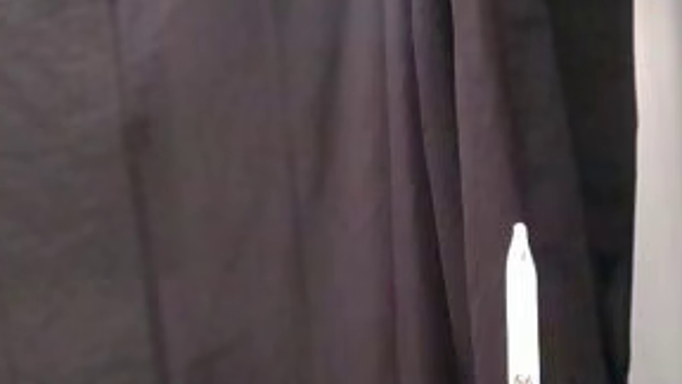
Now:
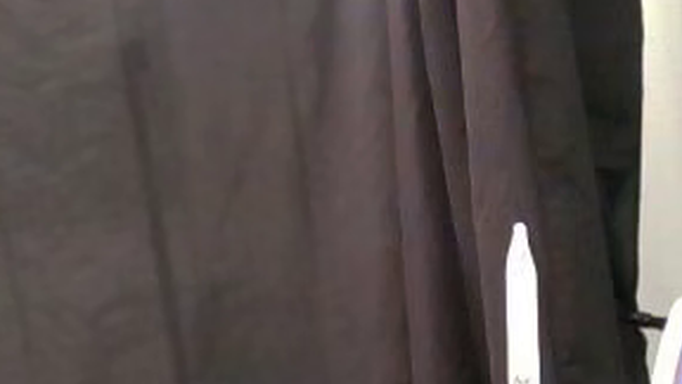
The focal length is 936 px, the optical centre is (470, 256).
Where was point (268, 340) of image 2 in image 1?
out of view
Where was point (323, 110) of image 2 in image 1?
[322, 188]
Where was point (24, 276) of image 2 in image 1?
[18, 347]
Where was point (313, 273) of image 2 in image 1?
[307, 350]
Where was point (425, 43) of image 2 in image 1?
[424, 129]
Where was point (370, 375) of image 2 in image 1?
out of view
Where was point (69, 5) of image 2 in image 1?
[76, 81]
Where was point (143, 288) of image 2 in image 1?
[137, 361]
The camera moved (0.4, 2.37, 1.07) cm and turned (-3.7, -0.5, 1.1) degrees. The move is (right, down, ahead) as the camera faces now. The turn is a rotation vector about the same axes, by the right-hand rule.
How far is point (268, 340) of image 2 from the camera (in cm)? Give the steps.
Same point in image 1: out of view, so can't triangulate
Depth by eye ≈ 114.1 cm
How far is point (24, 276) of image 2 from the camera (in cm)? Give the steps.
Same point in image 1: (18, 347)
Lens distortion: small
With the camera's turn undone = (18, 347) rotated by (3.7, 0.5, -1.1) degrees = (31, 295)
Disparity in y = 295 − 276 = 19 px
Pixels from centre = 295 − 256 = 39 px
Depth = (focal length × move down − pixels from centre × move ahead) / disparity = (936 × 2.37 − 39 × 1.07) / 19 = (2218.32 − 41.73) / 19 = 2176.59 / 19 = 114.6 cm
